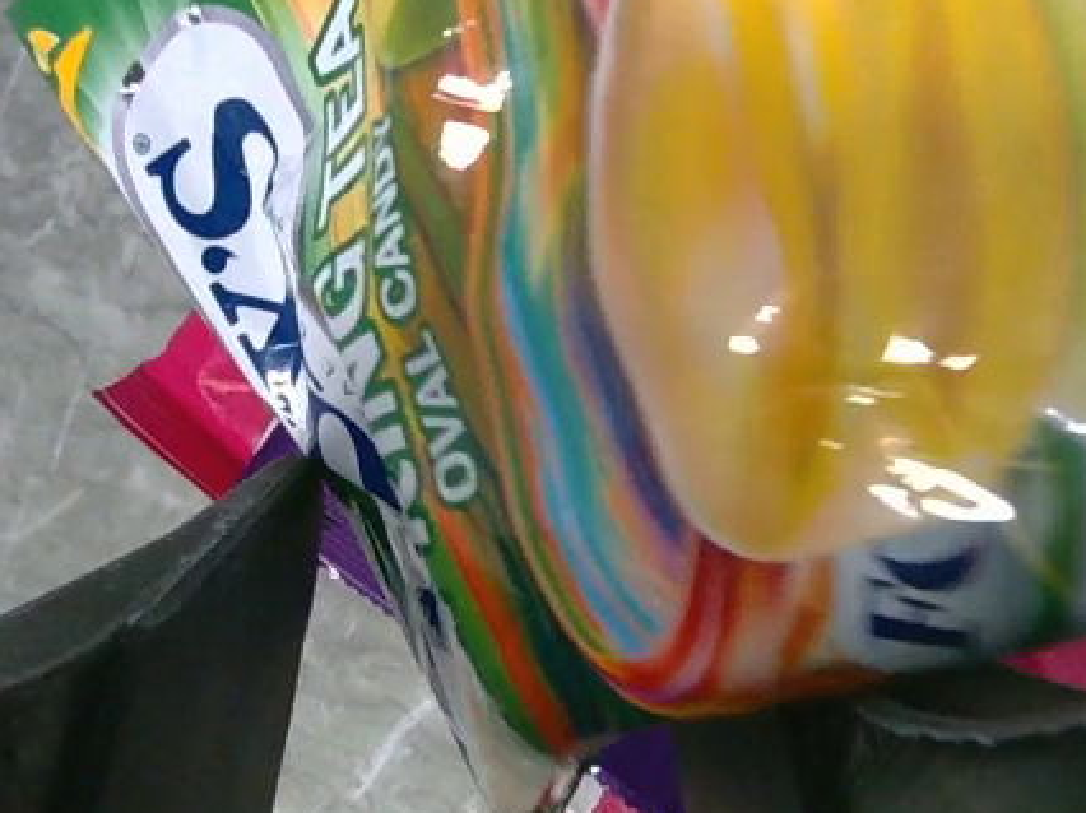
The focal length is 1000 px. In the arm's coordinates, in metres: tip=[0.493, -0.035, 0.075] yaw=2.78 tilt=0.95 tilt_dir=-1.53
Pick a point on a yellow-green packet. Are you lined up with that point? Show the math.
Yellow-green packet: pixel (781, 205)
Where the gripper would land if it went straight down: (533, 489)
Offset right in the image ≈ 0.052 m
Offset up in the image ≈ 0.032 m
Image right, in the arm's axes = (cos(yaw), sin(yaw)) = (cos(2.78), sin(2.78)) = (-0.935, 0.354)
Image up, in the arm's axes = (-sin(yaw), cos(yaw)) = (-0.354, -0.935)
Move = offset right · image right + offset up · image up = 0.052 · (-0.935, 0.354) + 0.032 · (-0.354, -0.935) = (-0.060, -0.012) m
Target = tip + move = (0.493, -0.035) + (-0.060, -0.012) = (0.433, -0.047) m
Distance to move = √((-0.060)² + (-0.012)²) = 0.061 m
Lined up (within 0.02 m)? 0.061 ≥ 0.02, so no
